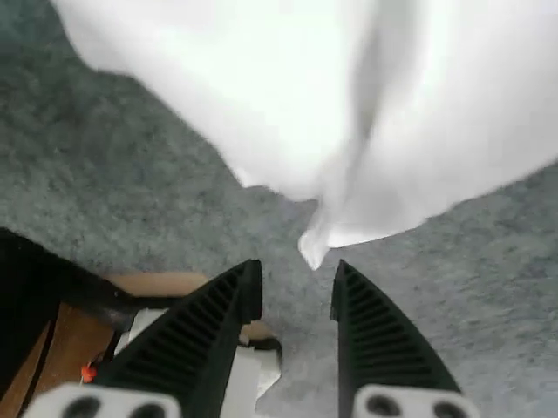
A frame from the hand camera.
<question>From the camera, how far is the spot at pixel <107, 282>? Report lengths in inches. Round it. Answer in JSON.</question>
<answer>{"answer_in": 9}</answer>
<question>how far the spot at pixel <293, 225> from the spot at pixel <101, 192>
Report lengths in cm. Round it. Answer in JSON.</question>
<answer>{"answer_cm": 9}</answer>
